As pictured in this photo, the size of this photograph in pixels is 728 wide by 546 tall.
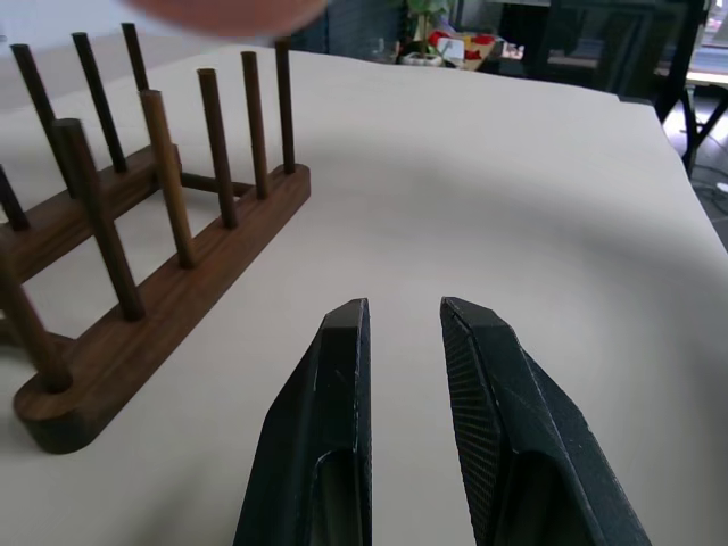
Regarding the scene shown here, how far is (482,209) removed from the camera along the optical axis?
0.30 m

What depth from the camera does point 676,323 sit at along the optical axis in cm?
21.9

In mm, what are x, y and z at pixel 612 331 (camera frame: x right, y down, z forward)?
(118, 27, 213)

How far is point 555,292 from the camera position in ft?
0.77

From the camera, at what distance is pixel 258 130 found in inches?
9.76

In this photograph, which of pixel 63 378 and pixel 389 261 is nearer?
pixel 63 378

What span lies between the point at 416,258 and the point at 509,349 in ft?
0.59

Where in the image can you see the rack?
(137, 262)

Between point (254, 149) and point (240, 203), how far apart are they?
0.03m

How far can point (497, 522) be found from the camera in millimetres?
66

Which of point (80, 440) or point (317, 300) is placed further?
point (317, 300)

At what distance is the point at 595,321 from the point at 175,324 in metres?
0.20

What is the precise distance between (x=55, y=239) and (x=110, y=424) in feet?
0.43

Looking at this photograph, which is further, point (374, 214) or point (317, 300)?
point (374, 214)

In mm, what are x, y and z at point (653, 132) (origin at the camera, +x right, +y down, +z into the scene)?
(302, -150, 465)

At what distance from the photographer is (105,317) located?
0.18 m

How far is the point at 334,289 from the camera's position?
22.9 centimetres

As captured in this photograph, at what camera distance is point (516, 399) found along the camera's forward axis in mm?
65
